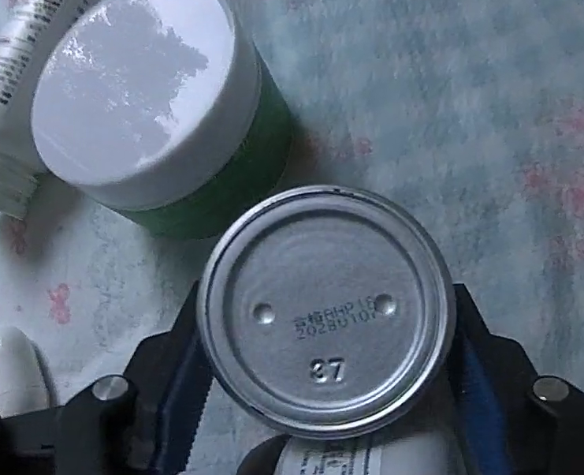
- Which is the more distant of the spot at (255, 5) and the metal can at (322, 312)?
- The spot at (255, 5), it's more distant.
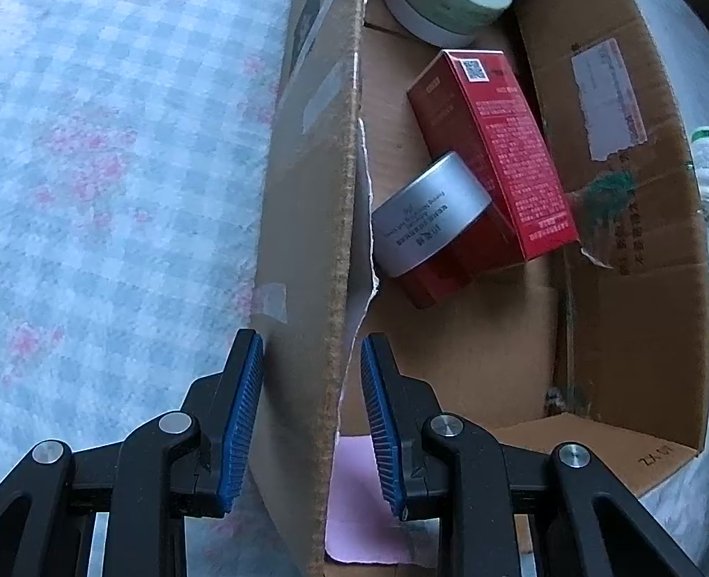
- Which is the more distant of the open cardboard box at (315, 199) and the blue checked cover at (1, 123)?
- The blue checked cover, it's more distant.
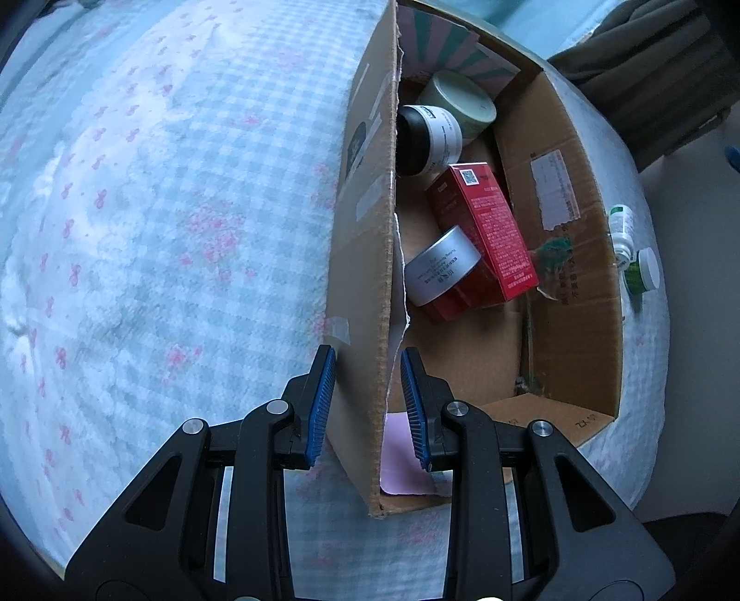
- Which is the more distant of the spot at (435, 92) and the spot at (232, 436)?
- The spot at (435, 92), it's more distant.
